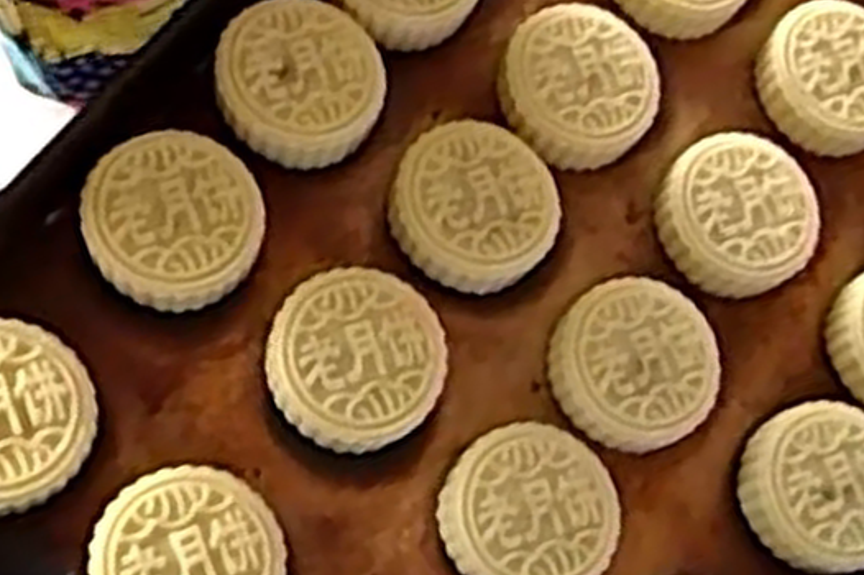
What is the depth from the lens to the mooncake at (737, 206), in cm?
58.0
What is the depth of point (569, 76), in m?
0.566
